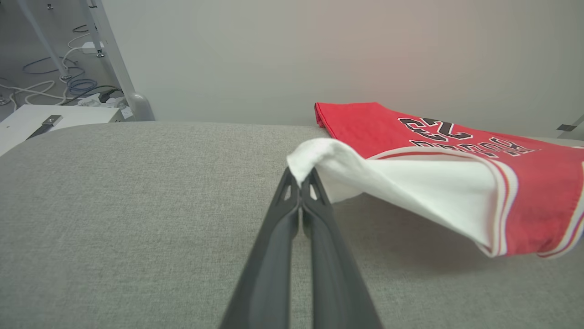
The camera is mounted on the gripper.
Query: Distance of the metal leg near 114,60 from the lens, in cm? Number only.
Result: 45.4
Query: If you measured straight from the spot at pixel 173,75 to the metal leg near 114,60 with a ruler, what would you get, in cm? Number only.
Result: 12.0
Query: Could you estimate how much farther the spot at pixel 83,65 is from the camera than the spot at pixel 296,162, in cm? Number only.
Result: 96.4
